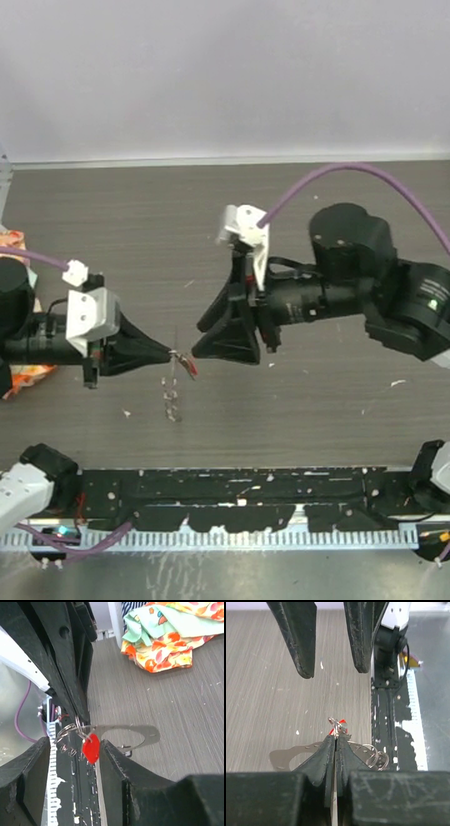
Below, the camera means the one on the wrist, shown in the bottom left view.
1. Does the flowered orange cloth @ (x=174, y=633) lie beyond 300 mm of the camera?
yes
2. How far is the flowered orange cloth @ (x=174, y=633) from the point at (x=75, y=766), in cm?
Straight line: 45.0 cm.
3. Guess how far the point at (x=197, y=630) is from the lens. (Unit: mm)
That's 578 mm.
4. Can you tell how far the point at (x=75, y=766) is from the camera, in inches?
About 20.4 in from the camera.
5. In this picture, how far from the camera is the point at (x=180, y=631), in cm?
Approximately 57.8 cm.
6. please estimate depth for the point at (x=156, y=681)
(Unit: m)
The depth is 0.590 m.
